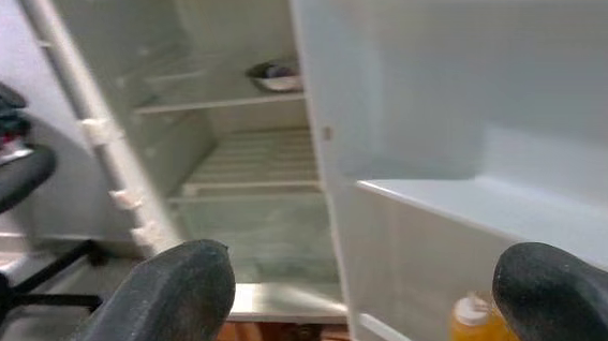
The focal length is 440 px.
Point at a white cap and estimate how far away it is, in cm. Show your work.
Pixel: (472, 311)
Opposite edges: (458, 302), (486, 321)
Span in pixels = √((486 − 458)² + (321 − 302)²) = 34 px
Physical span ≈ 3.9 cm
Depth = focal length × physical span / span in pixels = 440 × 3.9 / 34 = 50.5 cm
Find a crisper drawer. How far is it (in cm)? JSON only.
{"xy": [277, 234], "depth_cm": 86.3}
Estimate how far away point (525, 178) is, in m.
0.413
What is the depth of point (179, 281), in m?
0.074
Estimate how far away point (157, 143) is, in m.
0.815
